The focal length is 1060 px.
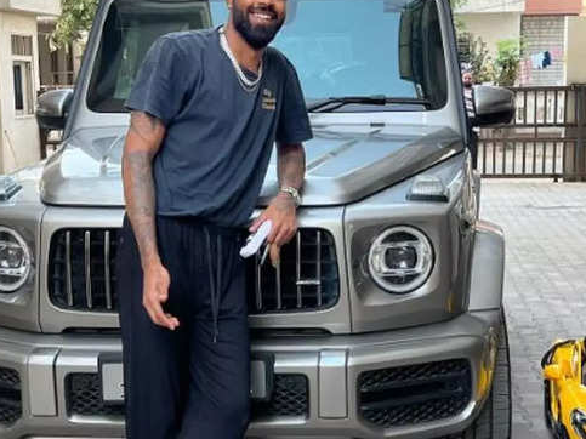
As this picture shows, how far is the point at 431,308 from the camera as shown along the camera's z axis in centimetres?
348

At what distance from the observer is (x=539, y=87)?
661 inches

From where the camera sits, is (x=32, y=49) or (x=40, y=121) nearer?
(x=40, y=121)

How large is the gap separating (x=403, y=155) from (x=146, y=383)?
1300mm

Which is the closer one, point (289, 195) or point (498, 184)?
point (289, 195)

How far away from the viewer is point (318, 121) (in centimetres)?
448

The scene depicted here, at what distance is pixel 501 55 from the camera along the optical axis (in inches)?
1067

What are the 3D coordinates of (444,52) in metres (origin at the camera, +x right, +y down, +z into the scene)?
(0.67, -0.74, 4.69)

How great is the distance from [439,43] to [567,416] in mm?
1718

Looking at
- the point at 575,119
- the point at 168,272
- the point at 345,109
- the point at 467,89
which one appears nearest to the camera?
the point at 168,272

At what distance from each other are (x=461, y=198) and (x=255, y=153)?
81cm

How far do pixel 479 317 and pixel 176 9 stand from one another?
2145mm

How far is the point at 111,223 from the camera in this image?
3454 mm

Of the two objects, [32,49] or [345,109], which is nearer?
[345,109]

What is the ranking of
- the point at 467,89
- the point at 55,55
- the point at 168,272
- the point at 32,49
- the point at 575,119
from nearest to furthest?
the point at 168,272 < the point at 467,89 < the point at 575,119 < the point at 32,49 < the point at 55,55

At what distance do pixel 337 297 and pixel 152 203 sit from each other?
2.21ft

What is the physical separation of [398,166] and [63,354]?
4.37 ft

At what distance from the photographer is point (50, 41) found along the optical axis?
25.2m

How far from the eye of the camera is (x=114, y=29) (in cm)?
486

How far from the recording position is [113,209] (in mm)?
3496

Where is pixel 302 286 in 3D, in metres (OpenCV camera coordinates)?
(0.03, 0.22, 3.47)

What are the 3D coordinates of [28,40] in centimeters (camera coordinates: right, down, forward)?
(-496, -336, 2005)

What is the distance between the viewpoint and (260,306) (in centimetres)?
349
